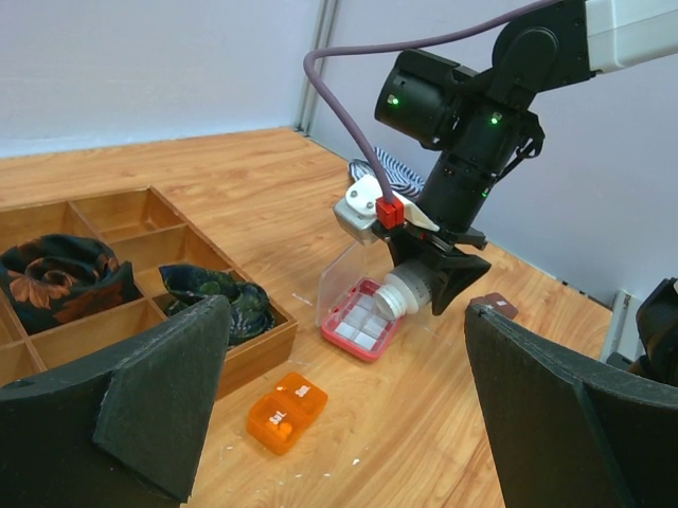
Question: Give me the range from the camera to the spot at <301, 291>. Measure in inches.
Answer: 18.4 inches

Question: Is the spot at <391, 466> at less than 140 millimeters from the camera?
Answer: No

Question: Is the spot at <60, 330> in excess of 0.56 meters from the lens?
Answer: No

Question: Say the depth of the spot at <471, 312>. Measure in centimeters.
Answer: 14.1 centimeters

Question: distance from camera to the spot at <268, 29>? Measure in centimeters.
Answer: 76.6 centimeters

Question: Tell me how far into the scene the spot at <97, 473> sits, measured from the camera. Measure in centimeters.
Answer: 7.4 centimeters

